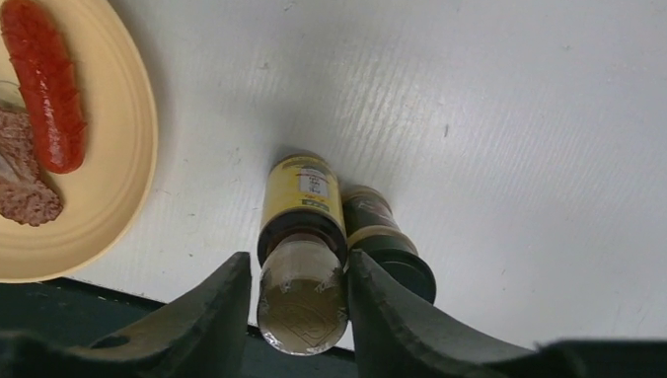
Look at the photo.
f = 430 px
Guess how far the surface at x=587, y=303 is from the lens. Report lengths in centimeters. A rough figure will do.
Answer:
31
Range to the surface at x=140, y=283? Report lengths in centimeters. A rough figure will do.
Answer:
28
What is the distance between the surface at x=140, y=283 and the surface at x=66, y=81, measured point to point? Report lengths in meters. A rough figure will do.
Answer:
0.14
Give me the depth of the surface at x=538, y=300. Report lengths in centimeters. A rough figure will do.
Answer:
31
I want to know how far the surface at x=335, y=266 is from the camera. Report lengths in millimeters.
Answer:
137
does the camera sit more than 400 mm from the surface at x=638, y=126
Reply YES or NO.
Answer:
NO
